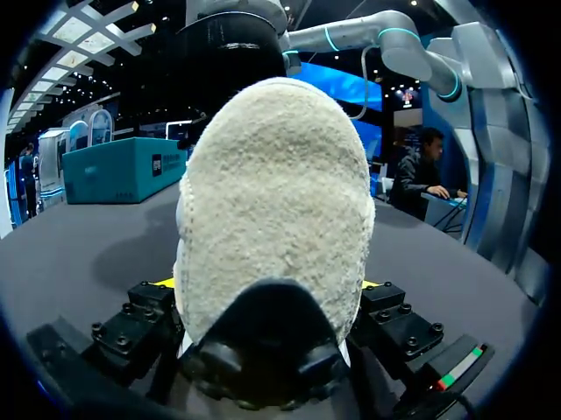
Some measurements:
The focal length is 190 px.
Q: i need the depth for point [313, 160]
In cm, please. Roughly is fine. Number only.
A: 6
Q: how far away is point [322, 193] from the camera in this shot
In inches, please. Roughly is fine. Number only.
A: 2
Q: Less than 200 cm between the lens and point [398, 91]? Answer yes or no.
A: no
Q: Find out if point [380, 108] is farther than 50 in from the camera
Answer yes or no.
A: yes
